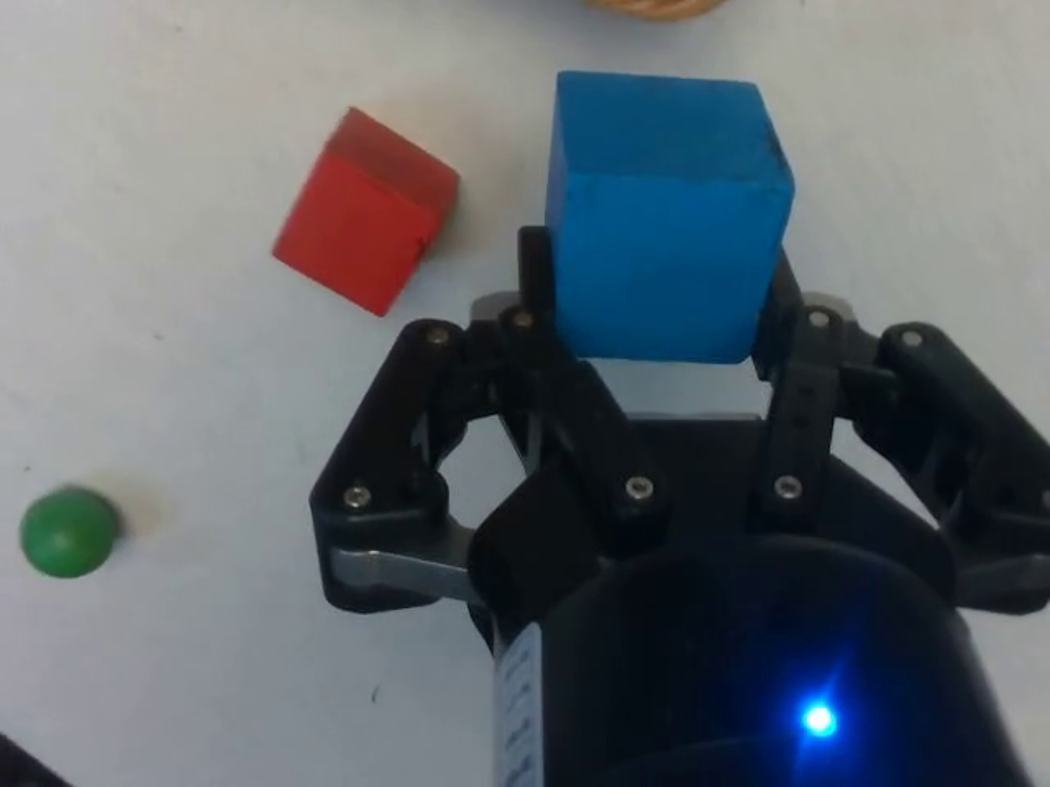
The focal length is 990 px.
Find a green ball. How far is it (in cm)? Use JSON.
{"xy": [71, 528], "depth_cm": 47.7}
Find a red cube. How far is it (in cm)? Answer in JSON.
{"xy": [378, 197], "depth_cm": 35.5}
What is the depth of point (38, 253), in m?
0.431
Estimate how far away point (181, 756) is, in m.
0.622
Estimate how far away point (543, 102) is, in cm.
38.2
